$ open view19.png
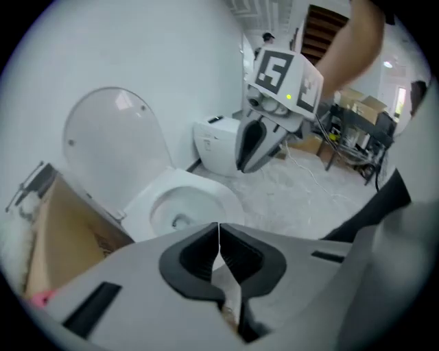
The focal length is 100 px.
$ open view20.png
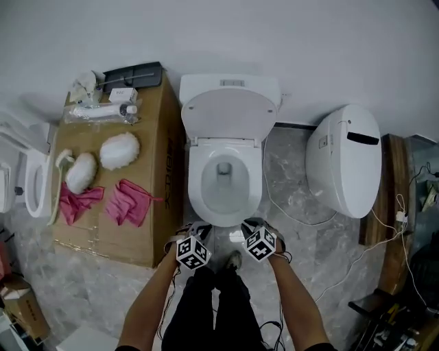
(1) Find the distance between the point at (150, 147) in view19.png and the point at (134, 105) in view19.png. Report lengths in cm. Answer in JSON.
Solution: {"value_cm": 18.1}
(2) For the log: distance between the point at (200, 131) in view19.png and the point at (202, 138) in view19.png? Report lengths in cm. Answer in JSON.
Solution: {"value_cm": 5.5}
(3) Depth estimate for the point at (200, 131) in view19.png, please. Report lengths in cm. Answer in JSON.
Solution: {"value_cm": 85.2}
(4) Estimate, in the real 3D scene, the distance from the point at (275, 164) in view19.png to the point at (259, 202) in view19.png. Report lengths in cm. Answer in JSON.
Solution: {"value_cm": 62.9}
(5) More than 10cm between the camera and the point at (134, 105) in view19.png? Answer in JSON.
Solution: {"value": true}
